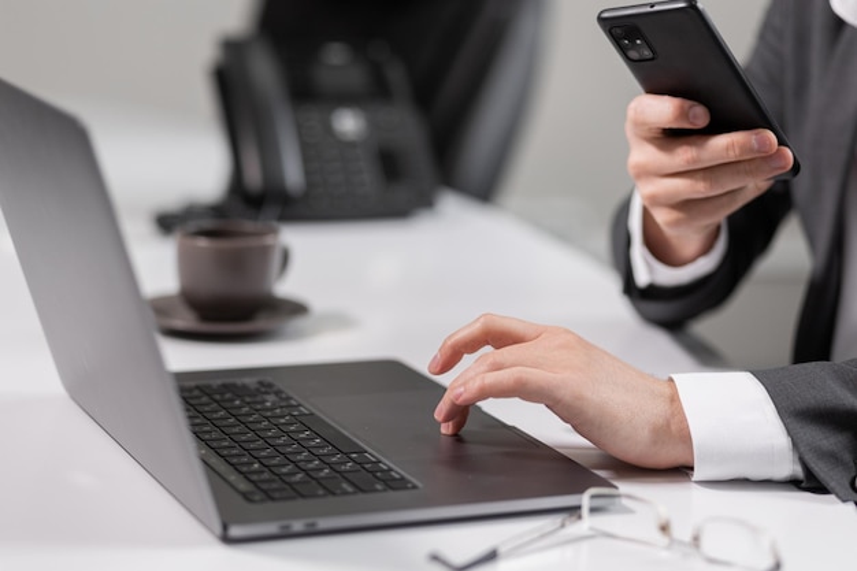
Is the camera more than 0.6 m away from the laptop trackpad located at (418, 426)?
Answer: Yes
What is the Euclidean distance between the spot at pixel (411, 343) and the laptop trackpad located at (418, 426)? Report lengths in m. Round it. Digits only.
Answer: 0.3
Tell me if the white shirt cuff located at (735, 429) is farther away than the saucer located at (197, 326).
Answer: No
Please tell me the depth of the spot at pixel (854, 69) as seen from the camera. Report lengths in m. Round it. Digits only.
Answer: 1.7
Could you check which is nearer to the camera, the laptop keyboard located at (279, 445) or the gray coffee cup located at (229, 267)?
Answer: laptop keyboard
